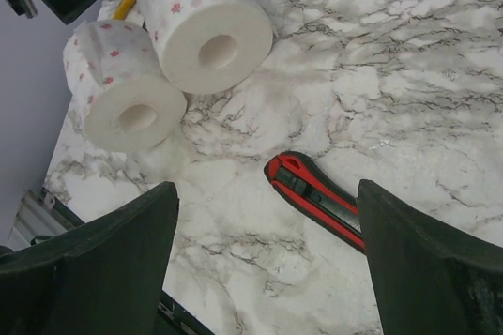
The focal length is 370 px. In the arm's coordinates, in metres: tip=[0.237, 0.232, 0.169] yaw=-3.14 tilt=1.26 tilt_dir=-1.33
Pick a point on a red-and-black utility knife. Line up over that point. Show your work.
Red-and-black utility knife: pixel (294, 175)
Going straight down, the gripper lands at: (399, 219)
Error right in the picture ≈ -0.079 m
Error up in the picture ≈ 0.040 m
Picture right, in the arm's axes = (cos(yaw), sin(yaw)) = (cos(-3.14), sin(-3.14)) = (-1.000, -0.002)
Picture up, in the arm's axes = (-sin(yaw), cos(yaw)) = (0.002, -1.000)
Move = error right × picture right + error up × picture up = -0.079 × (-1.000, -0.002) + 0.040 × (0.002, -1.000) = (0.079, -0.040) m
Goal = tip + move = (0.237, 0.232) + (0.079, -0.040) = (0.316, 0.192) m
Distance to move = √(0.079² + (-0.040)²) = 0.089 m
Lined up already (within 0.02 m)? 0.089 ≥ 0.02, so no
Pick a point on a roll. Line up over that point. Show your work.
Roll: pixel (210, 31)
Going straight down, the gripper lands at: (399, 219)
Error right in the picture ≈ -0.122 m
Error up in the picture ≈ 0.164 m
Picture right, in the arm's axes = (cos(yaw), sin(yaw)) = (cos(-3.14), sin(-3.14)) = (-1.000, -0.002)
Picture up, in the arm's axes = (-sin(yaw), cos(yaw)) = (0.002, -1.000)
Move = error right × picture right + error up × picture up = -0.122 × (-1.000, -0.002) + 0.164 × (0.002, -1.000) = (0.122, -0.164) m
Goal = tip + move = (0.237, 0.232) + (0.122, -0.164) = (0.359, 0.068) m
Distance to move = √(0.122² + (-0.164)²) = 0.204 m
Lined up already (within 0.02 m)? 0.204 ≥ 0.02, so no
